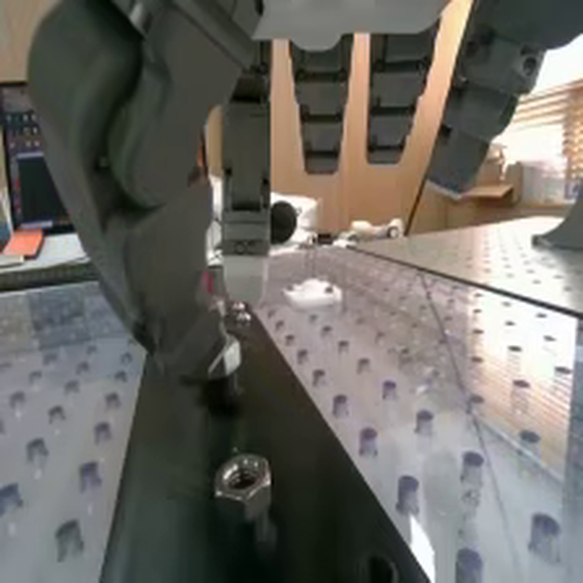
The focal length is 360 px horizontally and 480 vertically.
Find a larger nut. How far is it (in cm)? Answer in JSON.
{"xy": [240, 493], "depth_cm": 7.9}
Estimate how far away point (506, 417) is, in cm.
13.4
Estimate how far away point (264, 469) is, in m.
0.085
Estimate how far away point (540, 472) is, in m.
0.109
